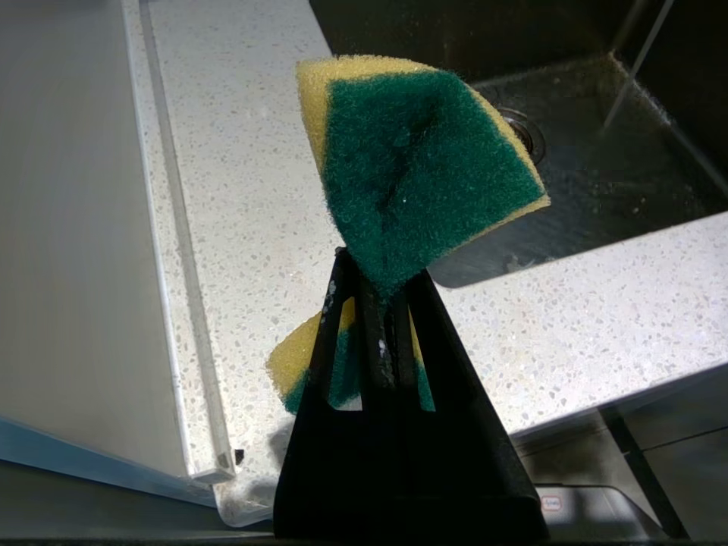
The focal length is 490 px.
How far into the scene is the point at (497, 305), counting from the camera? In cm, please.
I'd estimate 33.5 centimetres.
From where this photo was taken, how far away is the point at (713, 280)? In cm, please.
34.6 centimetres.
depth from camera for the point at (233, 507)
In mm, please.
Estimated at 273 millimetres.
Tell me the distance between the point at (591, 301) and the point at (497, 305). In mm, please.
Around 63 millimetres.
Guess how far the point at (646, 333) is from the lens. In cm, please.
Maybe 32.8 centimetres.
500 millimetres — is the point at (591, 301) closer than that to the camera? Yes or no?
yes
